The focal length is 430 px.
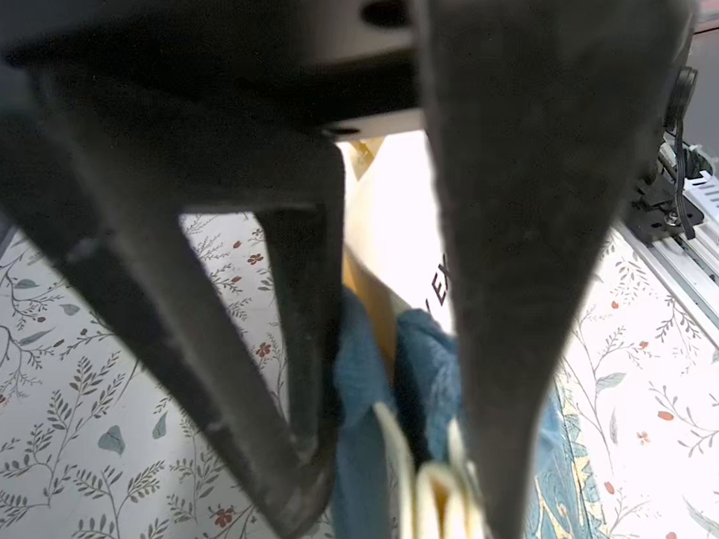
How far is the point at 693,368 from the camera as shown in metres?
0.30

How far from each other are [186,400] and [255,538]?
0.29 metres

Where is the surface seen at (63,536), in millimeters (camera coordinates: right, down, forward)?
(-210, 183, 352)

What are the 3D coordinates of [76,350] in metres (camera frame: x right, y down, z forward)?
(-0.272, 0.077, 0.487)

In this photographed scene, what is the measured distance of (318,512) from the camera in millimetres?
87

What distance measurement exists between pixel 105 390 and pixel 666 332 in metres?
0.50

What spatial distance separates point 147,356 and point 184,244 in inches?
0.57

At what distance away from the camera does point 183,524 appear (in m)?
0.33

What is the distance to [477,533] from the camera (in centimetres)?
6.6

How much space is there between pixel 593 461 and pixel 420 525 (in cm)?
27.6

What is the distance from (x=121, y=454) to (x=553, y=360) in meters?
0.42

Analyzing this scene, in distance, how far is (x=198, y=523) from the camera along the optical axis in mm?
329

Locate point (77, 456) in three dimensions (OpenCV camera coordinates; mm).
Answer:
(-225, 145, 398)

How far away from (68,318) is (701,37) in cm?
96.9

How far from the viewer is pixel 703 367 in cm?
29.9

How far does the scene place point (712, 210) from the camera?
1.316ft

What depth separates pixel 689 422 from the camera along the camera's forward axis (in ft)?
0.90

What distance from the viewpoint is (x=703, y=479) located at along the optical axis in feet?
0.82
